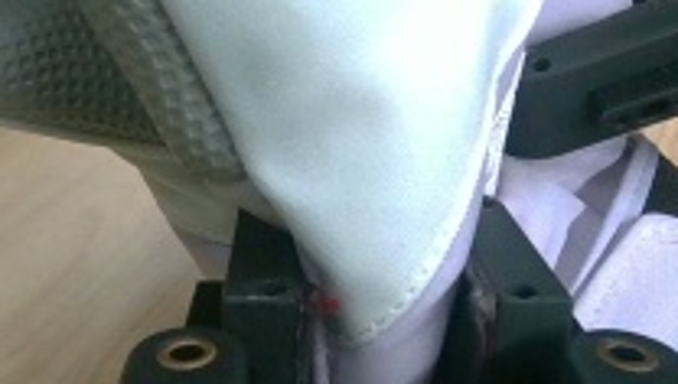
between the white glove at x=343, y=76 and pixel x=66, y=239 which is further from camera
A: pixel x=66, y=239
B: the white glove at x=343, y=76
-> A
How far is pixel x=373, y=320 to the white glove at x=343, y=76?
A: 49 millimetres
B: 28 millimetres
-> B
In this picture, how far from the camera is pixel x=347, y=255?
A: 48 millimetres
B: 77 millimetres
-> B
Identify whichever of pixel x=669, y=209 and pixel x=118, y=47 lies farther from the camera.
A: pixel x=669, y=209
B: pixel x=118, y=47
-> A
what depth is pixel x=373, y=320 at
A: 773 millimetres
B: 80 millimetres
C: 170 millimetres
D: 363 millimetres
-> B
Quick check: how far is pixel x=669, y=209 from pixel x=118, y=47?
A: 105 millimetres
B: 54 millimetres
C: 204 millimetres
D: 28 millimetres
-> A
